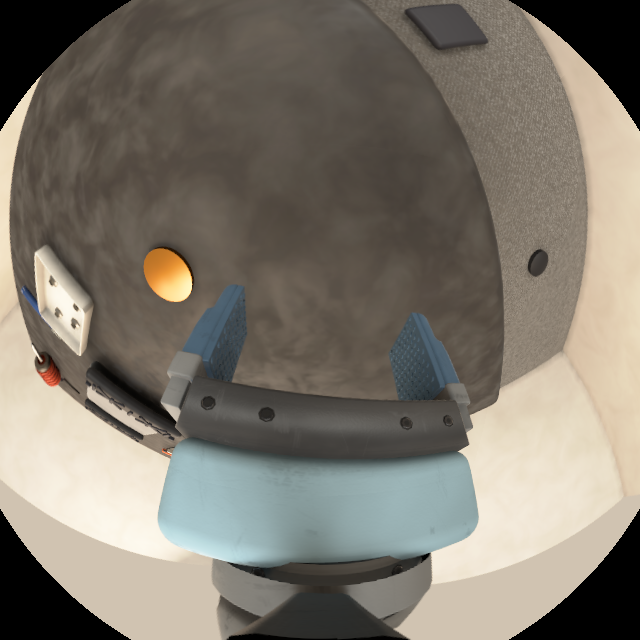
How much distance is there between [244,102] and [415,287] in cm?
17.6

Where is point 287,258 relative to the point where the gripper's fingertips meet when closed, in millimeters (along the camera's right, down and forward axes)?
(-26, -45, 19)

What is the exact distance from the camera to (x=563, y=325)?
1.204m

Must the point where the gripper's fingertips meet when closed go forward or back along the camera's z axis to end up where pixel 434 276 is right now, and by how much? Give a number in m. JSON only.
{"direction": "forward", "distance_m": 0.024}

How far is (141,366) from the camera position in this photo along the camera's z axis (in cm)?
25.2

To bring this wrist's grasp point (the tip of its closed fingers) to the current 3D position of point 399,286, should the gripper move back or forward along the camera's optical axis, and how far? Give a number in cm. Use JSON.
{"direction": "forward", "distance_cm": 3.2}

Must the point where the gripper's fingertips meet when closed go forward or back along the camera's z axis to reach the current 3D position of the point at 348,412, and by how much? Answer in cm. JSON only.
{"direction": "back", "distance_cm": 6.8}

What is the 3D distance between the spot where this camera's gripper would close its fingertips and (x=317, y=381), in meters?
0.133

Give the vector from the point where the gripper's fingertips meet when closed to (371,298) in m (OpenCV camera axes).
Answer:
(0.037, -0.019, 0.040)

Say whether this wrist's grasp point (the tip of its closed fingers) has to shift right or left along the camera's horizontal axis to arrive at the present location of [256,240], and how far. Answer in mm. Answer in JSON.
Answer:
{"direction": "left", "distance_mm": 46}

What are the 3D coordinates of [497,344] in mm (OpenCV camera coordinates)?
(211, 29, 206)

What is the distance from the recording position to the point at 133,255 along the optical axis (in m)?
0.142

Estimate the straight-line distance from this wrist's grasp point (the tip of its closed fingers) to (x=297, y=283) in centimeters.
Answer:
4.8

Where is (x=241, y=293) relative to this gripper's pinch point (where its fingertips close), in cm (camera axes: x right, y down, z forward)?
(-4.4, -1.6, -2.1)

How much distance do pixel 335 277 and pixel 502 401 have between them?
2626mm

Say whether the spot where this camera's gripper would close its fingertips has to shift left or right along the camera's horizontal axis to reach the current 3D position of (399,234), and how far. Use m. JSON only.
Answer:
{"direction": "right", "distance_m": 0.050}

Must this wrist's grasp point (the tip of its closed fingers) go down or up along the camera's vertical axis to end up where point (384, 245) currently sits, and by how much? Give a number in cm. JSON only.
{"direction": "up", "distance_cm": 5.3}

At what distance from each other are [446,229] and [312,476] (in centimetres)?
16.0

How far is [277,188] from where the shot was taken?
118 millimetres

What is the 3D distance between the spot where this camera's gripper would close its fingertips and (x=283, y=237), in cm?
6.4
